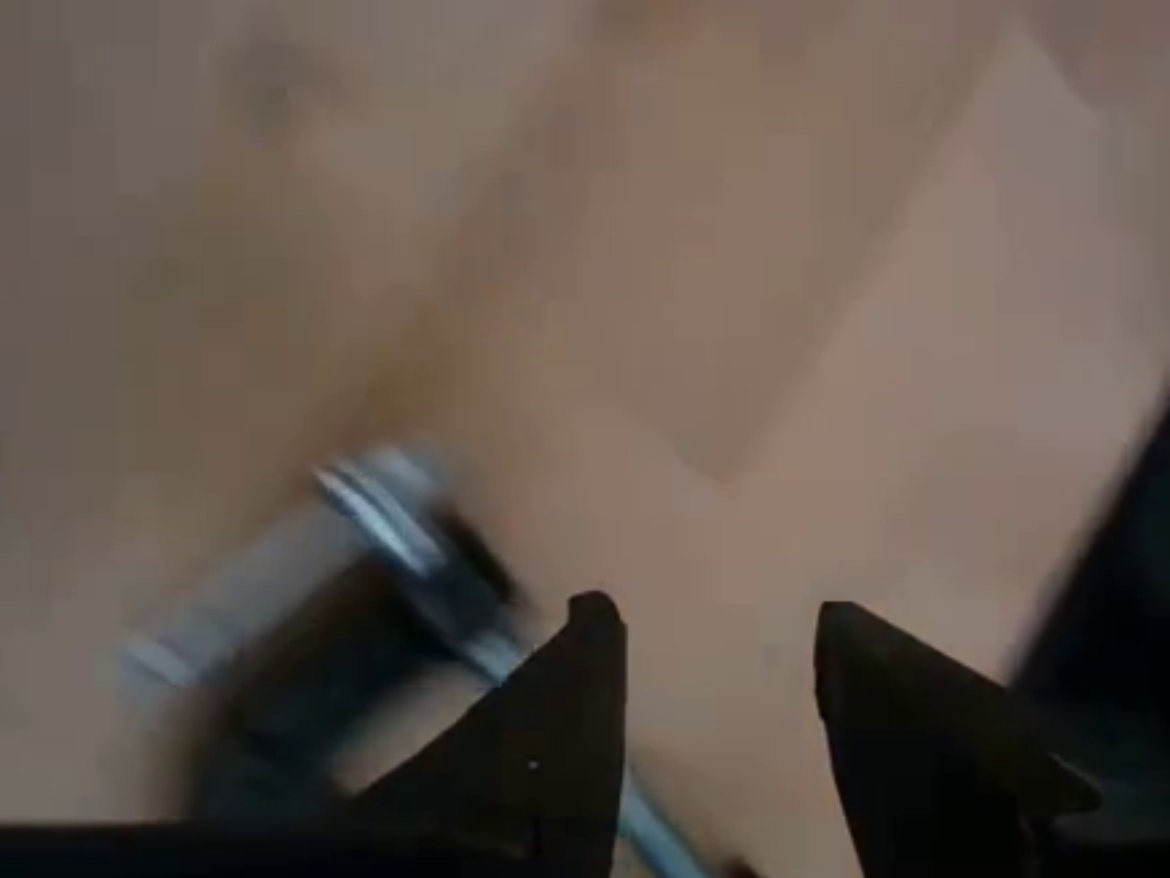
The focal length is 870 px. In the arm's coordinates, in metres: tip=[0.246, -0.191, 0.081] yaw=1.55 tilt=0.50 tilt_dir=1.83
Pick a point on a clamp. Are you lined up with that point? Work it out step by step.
Clamp: at (403, 605)
Spot straight below the gripper: (490, 501)
Gap right in the picture ≈ -0.021 m
Gap up in the picture ≈ -0.020 m
Picture right, in the arm's axes = (cos(yaw), sin(yaw)) = (cos(1.55), sin(1.55)) = (0.021, 1.000)
Picture up, in the arm's axes = (-sin(yaw), cos(yaw)) = (-1.000, 0.021)
Move = gap right × picture right + gap up × picture up = -0.021 × (0.021, 1.000) + (-0.020) × (-1.000, 0.021) = (0.020, -0.021) m
Goal = tip + move = (0.246, -0.191) + (0.020, -0.021) = (0.266, -0.212) m
Distance to move = √(0.020² + (-0.021)²) = 0.029 m
Lined up (within 0.02 m)? 0.029 ≥ 0.02, so no
